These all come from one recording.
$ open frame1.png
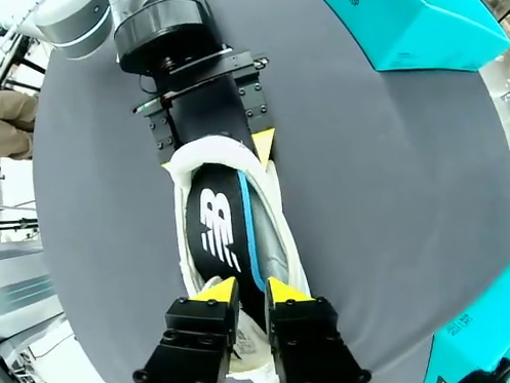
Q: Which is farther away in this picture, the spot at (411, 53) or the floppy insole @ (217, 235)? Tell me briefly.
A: The spot at (411, 53), I'd say.
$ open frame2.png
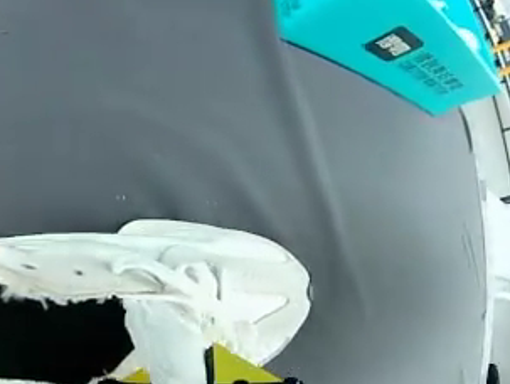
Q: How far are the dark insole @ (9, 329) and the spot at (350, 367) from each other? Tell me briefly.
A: Approximately 305 millimetres.
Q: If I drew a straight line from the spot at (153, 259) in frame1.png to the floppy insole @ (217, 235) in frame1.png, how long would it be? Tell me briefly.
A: Just about 159 millimetres.
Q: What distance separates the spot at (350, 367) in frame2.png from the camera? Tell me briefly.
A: Its depth is about 315 millimetres.
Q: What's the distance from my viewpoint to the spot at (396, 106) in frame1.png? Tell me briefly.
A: The depth is 219 millimetres.
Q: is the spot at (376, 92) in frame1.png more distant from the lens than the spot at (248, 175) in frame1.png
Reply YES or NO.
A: YES
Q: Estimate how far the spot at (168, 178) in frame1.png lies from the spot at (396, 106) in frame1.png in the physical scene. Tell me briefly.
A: I'd say 301 millimetres.
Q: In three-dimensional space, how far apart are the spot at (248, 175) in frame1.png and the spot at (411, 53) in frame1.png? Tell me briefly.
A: Straight line: 263 millimetres.
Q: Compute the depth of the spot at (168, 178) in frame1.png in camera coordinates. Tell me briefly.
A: Roughly 241 millimetres from the viewpoint.
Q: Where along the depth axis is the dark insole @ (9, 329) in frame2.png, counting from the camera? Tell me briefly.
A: Approximately 126 millimetres.
